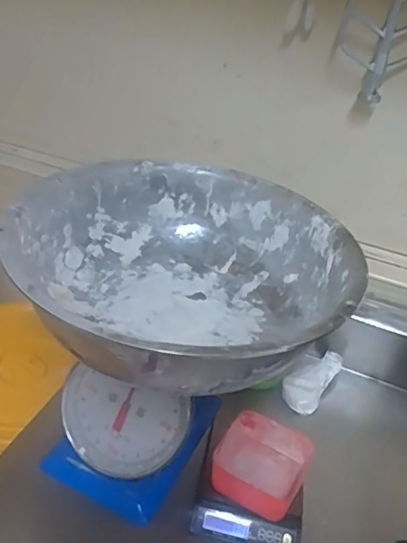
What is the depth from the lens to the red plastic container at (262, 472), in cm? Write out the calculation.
Edges: (217, 444), (301, 486)
Real span across the line of sight ~ 14.1 cm
Span in pixels = sqrt((301 - 217)**2 + (486 - 444)**2) = 94 px
Focal length ~ 540 px
Depth = focal length * real span / span in pixels = 540 * 14.1 / 94 = 81.0 cm
